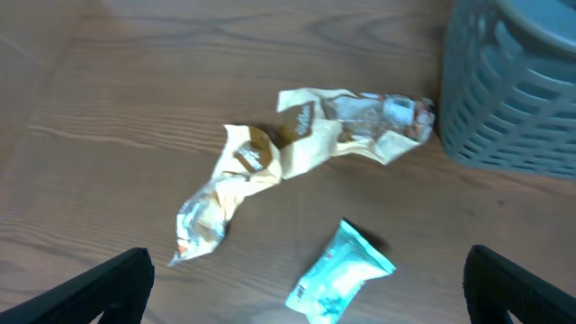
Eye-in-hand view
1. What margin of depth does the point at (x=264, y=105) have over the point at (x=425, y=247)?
109 mm
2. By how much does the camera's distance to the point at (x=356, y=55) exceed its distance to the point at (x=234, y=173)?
85 mm
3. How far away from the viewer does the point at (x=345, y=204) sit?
399 mm
